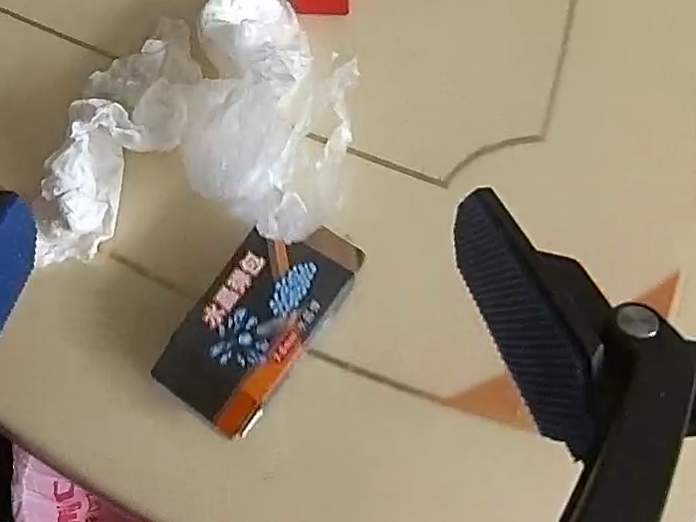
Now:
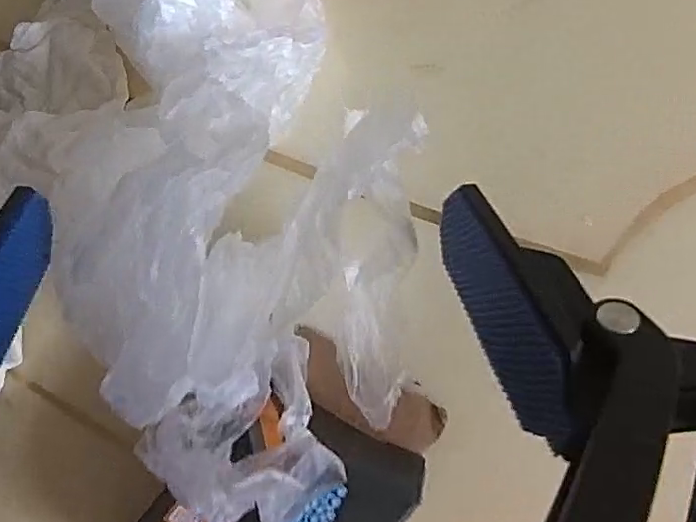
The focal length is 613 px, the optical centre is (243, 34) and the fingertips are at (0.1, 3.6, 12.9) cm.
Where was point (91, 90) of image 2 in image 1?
[185, 78]
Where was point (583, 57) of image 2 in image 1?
[436, 82]
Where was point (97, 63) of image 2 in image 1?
[191, 64]
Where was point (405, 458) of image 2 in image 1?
[345, 268]
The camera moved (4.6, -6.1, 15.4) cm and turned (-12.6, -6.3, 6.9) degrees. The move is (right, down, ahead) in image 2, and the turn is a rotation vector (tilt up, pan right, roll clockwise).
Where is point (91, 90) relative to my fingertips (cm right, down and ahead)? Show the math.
In image 1: (185, 78)
Lens distortion: small
Corrected for the turn = (185, 78) rotated by (12.6, 6.3, -6.9) degrees = (250, -55)
Parallax in x = 250 - 91 = 159 px
Pixels from centre = 250 - 243 = 7 px
Depth = (focal length · move right - pixels from centre · move ahead) / parallax = (613 · 4.6 - 7 · 15.4) / 159 = (2819.8 - 107.8) / 159 = 2712 / 159 = 17.1 cm
Right of the camera = (x - centre x) · depth / focal length = (91 - 243) · 17.1 / 613 = -4.2 cm
Down from the camera = (y - centre y) · depth / focal length = (90 - 34) · 17.1 / 613 = 1.6 cm
Offset = (right, down, depth) - fingertips = (-4.2, 1.6, 17.1) - (0.1, 3.6, 12.9) = (-4.3, -2.0, 4.2) cm
If I closed now, would that point be between the fingertips? no
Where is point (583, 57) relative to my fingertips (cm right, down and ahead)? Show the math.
In image 1: (436, 82)
Lens distortion: large, but it has little effect on this depth
Corrected for the turn = (436, 82) rotated by (12.6, 6.3, -6.9) degrees = (512, -83)
Parallax in y = -83 - 57 = -140 px
Pixels from centre = -83 - 34 = -117 px
Depth = (focal length · move down - pixels from centre · move ahead) / parallax = (613 · (-6.1) - (-117) · 15.4) / (-140) = (-3739.3 - (-1801.8)) / (-140) = -1937.5 / (-140) = 13.8 cm
Right of the camera ≈ 8.6 cm
Down from the camera ≈ 0.6 cm
Offset = (right, down, depth) - fingertips = (8.6, 0.6, 13.8) - (0.1, 3.6, 12.9) = (8.5, -3.0, 0.9) cm
If I closed now, would that point be between the fingertips? no
